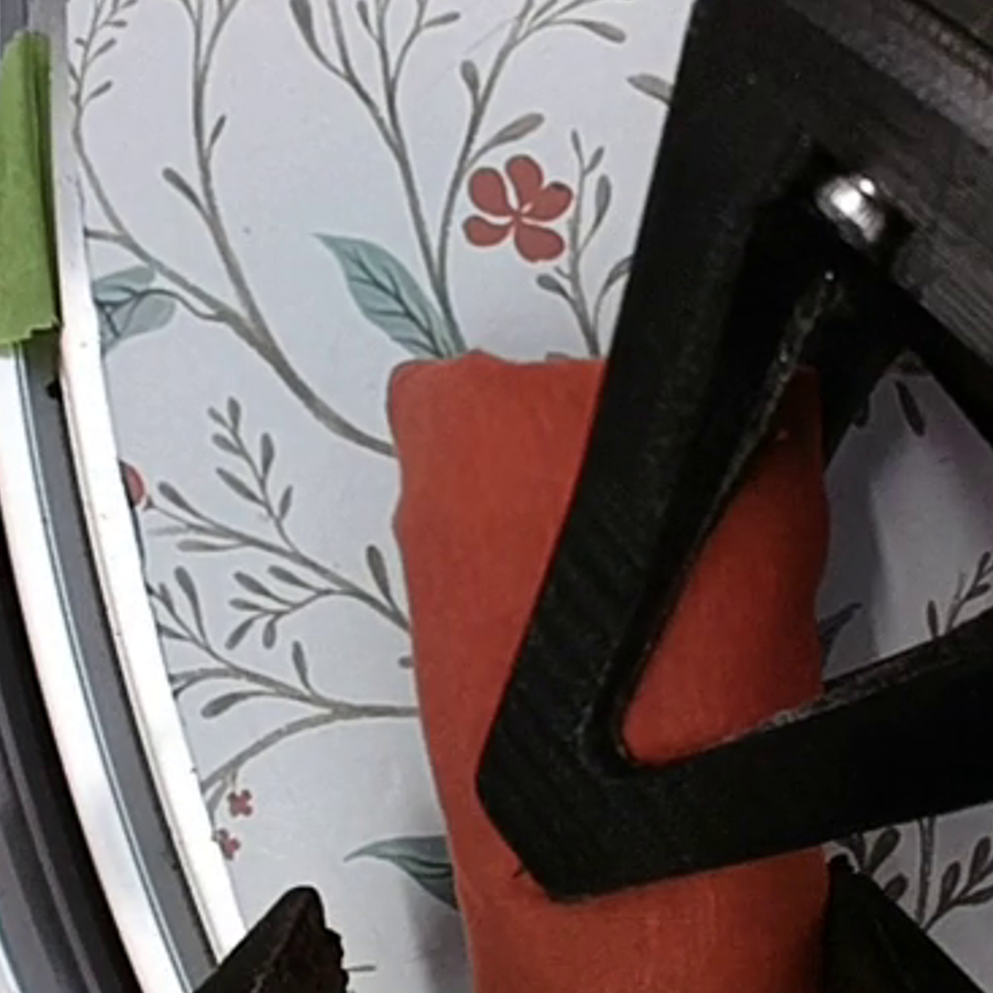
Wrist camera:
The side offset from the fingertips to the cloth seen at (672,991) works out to 0.009 metres right.
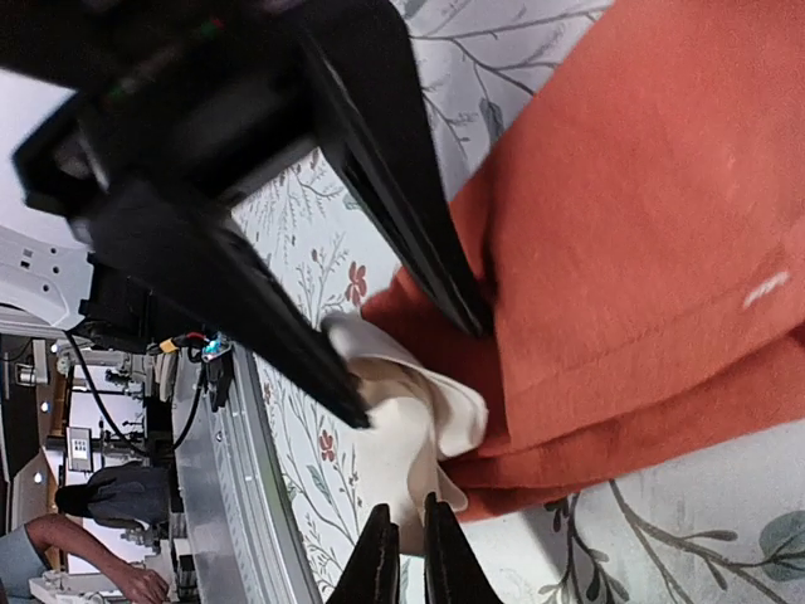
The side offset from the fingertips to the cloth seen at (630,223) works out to 0.041 metres right.
